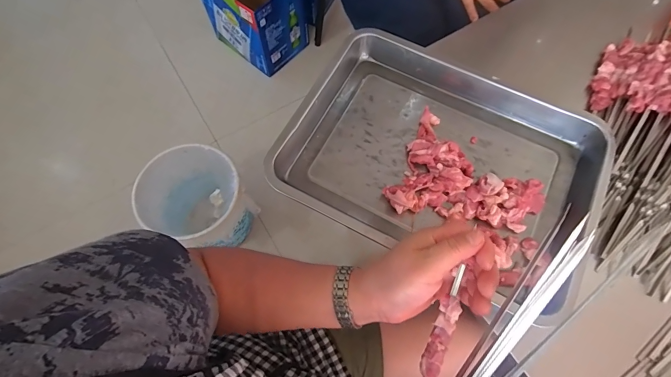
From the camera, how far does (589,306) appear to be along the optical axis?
41.3 centimetres

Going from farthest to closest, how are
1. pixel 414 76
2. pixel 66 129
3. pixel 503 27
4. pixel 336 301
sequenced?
1. pixel 66 129
2. pixel 503 27
3. pixel 414 76
4. pixel 336 301

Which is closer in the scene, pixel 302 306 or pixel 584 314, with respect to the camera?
pixel 302 306

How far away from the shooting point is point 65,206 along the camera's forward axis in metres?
1.245

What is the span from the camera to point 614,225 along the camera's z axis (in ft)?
1.377

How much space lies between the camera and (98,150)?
1.205 meters

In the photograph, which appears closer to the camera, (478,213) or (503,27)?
(478,213)

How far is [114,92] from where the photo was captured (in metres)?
1.208

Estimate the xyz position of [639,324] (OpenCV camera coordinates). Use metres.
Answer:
(0.354, 0.159, 0.394)

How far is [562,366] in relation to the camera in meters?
0.405

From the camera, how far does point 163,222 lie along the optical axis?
886 mm

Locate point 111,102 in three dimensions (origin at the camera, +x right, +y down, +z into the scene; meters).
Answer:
(-0.797, -0.306, 1.199)

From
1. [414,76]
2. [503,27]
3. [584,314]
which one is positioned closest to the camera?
[584,314]

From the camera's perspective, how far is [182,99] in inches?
48.52

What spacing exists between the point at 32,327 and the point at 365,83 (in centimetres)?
45.7

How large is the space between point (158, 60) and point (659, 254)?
143.0 cm

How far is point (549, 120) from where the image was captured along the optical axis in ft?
1.575

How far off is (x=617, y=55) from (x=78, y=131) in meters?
1.477

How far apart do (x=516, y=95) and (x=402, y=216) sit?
24.0 centimetres

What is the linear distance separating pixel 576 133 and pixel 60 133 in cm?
145.0

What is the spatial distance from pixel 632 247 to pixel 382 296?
1.147ft

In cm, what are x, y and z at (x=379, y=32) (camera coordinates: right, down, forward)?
(6.5, -23.1, 50.0)

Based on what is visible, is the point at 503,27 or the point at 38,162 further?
the point at 38,162
